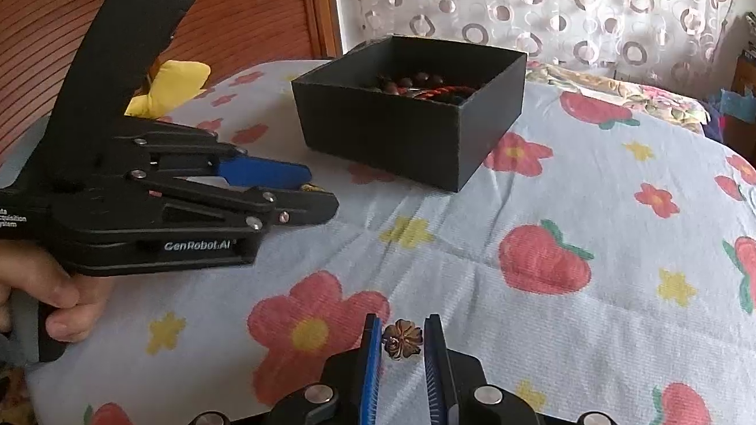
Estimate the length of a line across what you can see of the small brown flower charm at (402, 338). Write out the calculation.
Real size ≈ 1.4 cm
Opposite edges: (398, 320), (407, 357)
Size in the image = √((407 - 398)² + (357 - 320)²) = 38 px
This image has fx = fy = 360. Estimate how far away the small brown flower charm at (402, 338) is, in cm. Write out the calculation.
Depth = focal length · real size / size in the image = 360 · 1.4 / 38 = 13.3 cm
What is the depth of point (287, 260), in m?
0.180
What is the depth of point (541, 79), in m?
1.035
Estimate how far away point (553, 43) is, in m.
1.643
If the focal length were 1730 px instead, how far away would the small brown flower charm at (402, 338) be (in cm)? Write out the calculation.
Depth = focal length · real size / size in the image = 1730 · 1.4 / 38 = 63.7 cm
